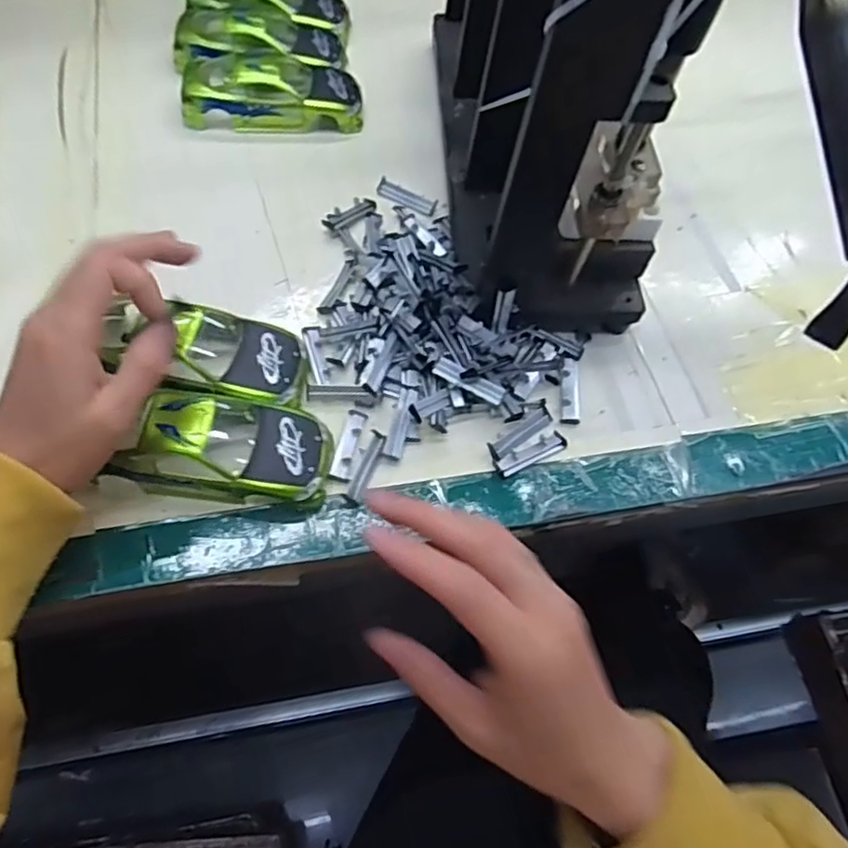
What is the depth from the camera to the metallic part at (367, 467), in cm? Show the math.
Edge pixels: (381, 434), (350, 503)
Actual span across the line of sight ≈ 4.0 cm
Span in the image = √((381 − 350)² + (503 − 434)²) = 76 px
Focal length ≈ 650 px
Depth = focal length × actual span / span in the image = 650 × 4.0 / 76 = 34.2 cm
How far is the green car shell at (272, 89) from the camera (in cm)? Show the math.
Edge pixels: (181, 94), (361, 94)
Actual span across the line of sight ≈ 12.9 cm
Span in the image = 361 − 181 = 180 px
Depth = focal length × actual span / span in the image = 650 × 12.9 / 180 = 46.6 cm
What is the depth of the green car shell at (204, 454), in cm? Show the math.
Edge pixels: (110, 460), (325, 492)
Actual span across the line of sight ≈ 11.0 cm
Span in the image = √((325 − 110)² + (492 − 460)²) = 217 px
Depth = focal length × actual span / span in the image = 650 × 11.0 / 217 = 32.9 cm
